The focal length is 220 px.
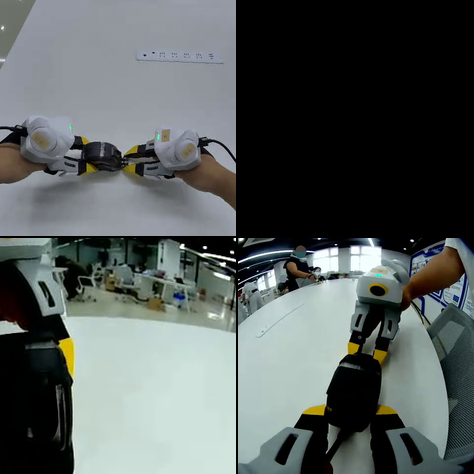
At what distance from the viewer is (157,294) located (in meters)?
4.637

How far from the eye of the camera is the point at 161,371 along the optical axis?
33.5 cm

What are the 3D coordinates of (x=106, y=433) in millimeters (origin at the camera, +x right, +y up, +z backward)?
(-8, -71, -192)

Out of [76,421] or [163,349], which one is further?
[163,349]

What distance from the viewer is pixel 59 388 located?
11.7 centimetres

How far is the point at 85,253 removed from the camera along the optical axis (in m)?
5.492

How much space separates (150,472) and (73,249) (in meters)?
6.100

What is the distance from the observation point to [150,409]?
0.241 metres

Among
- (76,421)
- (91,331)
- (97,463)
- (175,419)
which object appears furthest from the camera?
(91,331)

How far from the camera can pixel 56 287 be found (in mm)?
189

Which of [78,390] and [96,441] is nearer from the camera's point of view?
[96,441]

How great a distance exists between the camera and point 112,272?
5197 millimetres

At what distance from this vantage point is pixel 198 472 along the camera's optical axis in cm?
16.7

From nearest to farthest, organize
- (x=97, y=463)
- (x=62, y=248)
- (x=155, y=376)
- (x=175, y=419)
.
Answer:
1. (x=97, y=463)
2. (x=175, y=419)
3. (x=155, y=376)
4. (x=62, y=248)

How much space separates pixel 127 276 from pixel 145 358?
5.013m

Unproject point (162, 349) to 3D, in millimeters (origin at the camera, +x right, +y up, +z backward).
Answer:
(88, 14, -424)

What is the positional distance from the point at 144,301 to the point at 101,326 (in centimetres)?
429.2

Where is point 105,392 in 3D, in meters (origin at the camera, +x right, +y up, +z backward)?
(-0.014, -0.043, -0.254)

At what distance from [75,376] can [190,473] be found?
0.185m

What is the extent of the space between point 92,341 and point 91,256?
5841mm

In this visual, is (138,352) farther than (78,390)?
Yes

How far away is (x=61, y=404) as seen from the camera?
116 millimetres

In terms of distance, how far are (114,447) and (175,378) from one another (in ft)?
0.573
